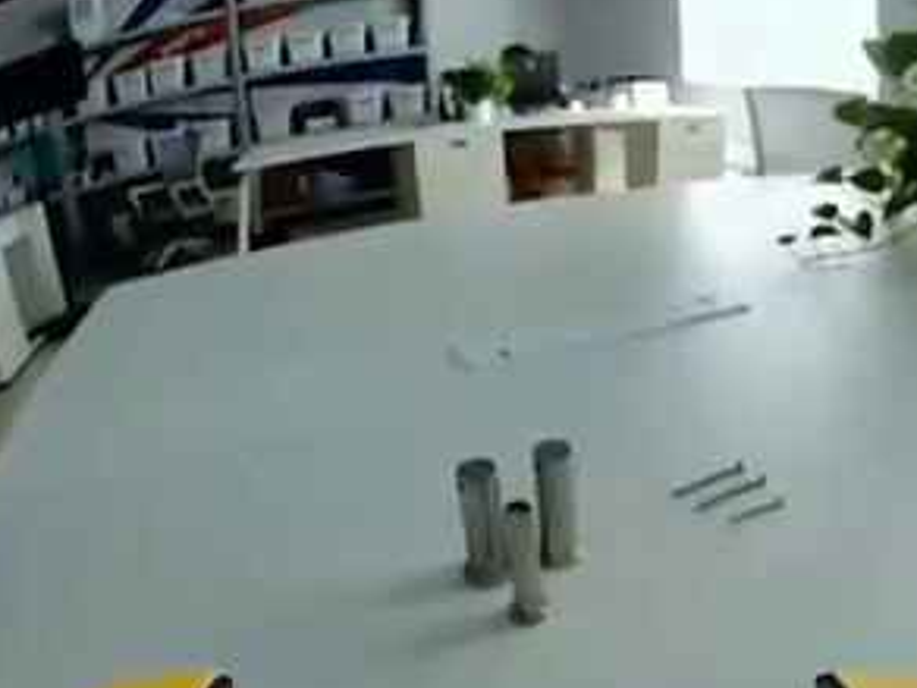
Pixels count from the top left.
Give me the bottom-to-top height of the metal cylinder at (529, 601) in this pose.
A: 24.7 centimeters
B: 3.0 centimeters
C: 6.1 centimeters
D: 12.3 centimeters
C

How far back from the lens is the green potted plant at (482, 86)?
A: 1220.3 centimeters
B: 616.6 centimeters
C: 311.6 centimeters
C

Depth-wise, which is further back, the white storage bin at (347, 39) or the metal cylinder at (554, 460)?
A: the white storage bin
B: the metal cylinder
A

